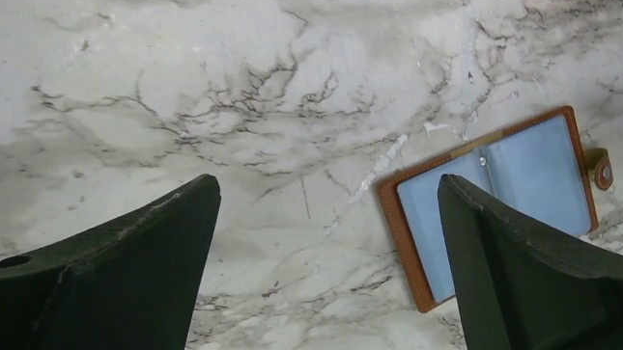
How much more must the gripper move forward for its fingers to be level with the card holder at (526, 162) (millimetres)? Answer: about 95 millimetres
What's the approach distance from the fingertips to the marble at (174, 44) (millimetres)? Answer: about 117 millimetres
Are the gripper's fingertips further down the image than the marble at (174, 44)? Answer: yes
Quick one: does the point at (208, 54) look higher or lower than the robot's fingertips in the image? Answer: higher
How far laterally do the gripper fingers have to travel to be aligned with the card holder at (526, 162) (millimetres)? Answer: right: 136 millimetres
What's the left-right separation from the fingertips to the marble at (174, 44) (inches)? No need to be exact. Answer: left: 4 inches
